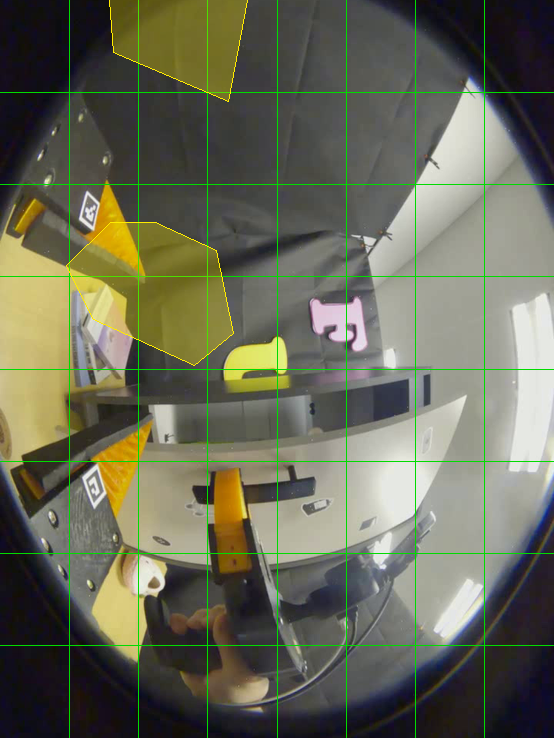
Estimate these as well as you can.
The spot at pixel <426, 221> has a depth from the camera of 1.292m.
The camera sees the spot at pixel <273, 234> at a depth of 1.080m.
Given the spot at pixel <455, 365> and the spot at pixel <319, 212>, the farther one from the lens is the spot at pixel <455, 365>.
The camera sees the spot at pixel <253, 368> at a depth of 1.068m.
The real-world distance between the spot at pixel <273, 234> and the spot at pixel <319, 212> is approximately 0.285m.
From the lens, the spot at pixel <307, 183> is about 0.799m away.
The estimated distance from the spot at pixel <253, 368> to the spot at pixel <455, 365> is 1.930m.
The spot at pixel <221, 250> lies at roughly 1.024m from the camera.
